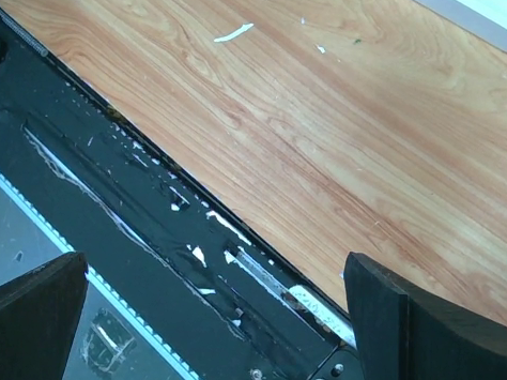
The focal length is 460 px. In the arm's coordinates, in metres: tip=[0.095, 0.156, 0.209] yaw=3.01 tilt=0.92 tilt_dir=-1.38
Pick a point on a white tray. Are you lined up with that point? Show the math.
White tray: at (502, 19)
Going straight down, the gripper lands at: (330, 225)
Error right in the image ≈ 0.102 m
Error up in the image ≈ 0.118 m
Image right, in the arm's axes = (cos(yaw), sin(yaw)) = (cos(3.01), sin(3.01)) = (-0.991, 0.131)
Image up, in the arm's axes = (-sin(yaw), cos(yaw)) = (-0.131, -0.991)
Move = error right × image right + error up × image up = 0.102 × (-0.991, 0.131) + 0.118 × (-0.131, -0.991) = (-0.117, -0.104) m
New position = tip + move = (0.095, 0.156) + (-0.117, -0.104) = (-0.022, 0.052) m
Length of the move = √((-0.117)² + (-0.104)²) = 0.157 m
Lined up (within 0.02 m)? 0.157 ≥ 0.02, so no
